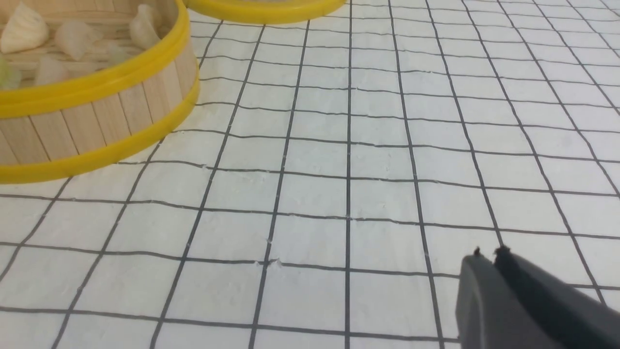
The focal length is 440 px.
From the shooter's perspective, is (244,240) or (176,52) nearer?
(244,240)

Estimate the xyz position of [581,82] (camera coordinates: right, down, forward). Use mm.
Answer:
(252, -97, 426)

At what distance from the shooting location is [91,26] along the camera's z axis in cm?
40.4

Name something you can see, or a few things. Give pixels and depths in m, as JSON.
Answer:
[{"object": "basket", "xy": [97, 111], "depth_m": 0.290}]

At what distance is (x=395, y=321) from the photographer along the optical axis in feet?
0.765

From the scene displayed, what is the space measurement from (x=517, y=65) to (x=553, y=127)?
10.7cm

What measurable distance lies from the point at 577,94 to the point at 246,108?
30.4 centimetres

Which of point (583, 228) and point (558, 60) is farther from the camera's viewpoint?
point (558, 60)

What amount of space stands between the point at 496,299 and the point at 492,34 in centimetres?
48.0

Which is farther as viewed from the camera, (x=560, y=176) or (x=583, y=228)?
(x=560, y=176)

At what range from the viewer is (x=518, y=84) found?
1.380 ft

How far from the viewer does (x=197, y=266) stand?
0.255 meters

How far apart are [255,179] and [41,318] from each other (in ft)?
0.485

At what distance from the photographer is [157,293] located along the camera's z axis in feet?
0.792

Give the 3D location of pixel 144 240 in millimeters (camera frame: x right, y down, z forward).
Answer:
(-106, 35, 268)

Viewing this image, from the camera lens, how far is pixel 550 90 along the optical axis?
41.3 cm

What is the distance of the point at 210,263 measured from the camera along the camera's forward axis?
25.7 cm

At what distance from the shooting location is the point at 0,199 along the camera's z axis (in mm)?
287
